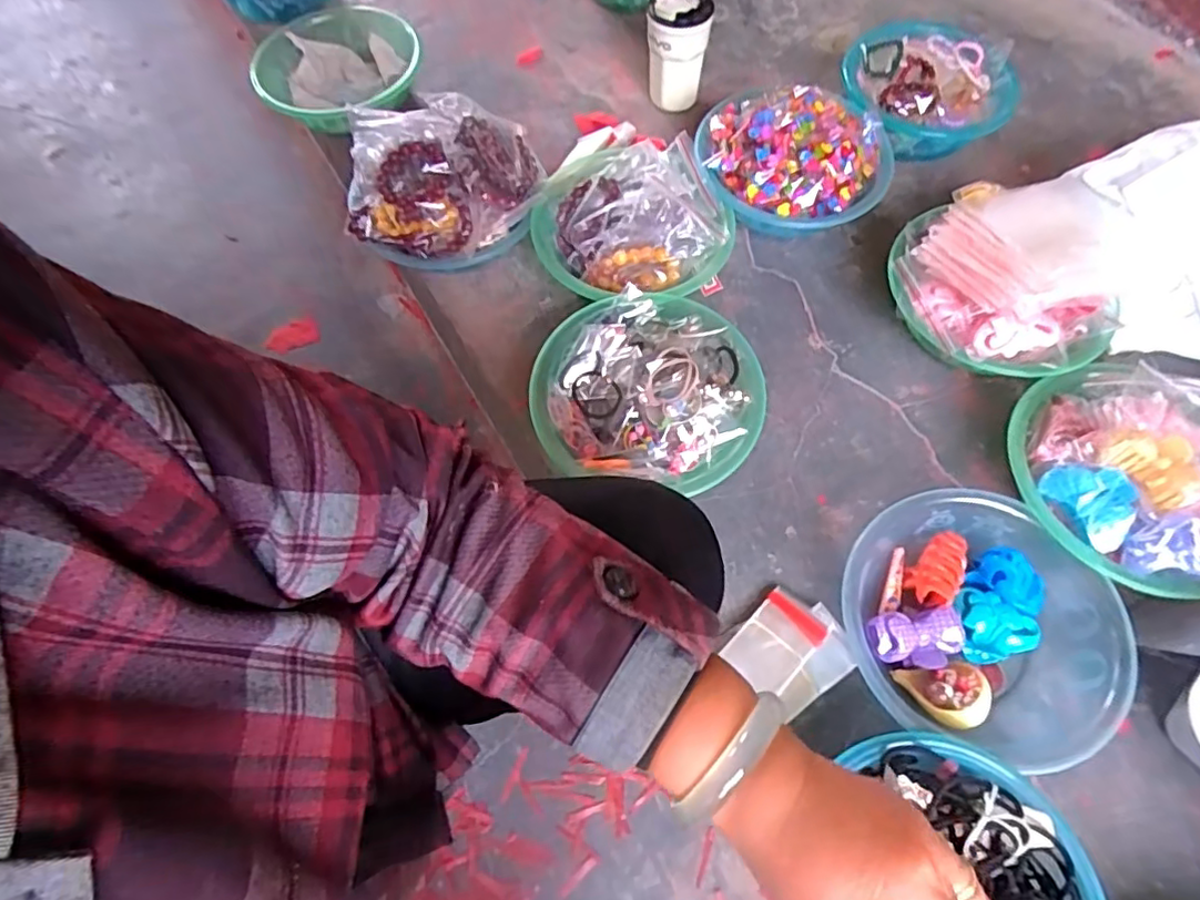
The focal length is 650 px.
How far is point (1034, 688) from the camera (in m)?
0.562
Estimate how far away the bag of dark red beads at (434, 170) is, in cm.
77.3
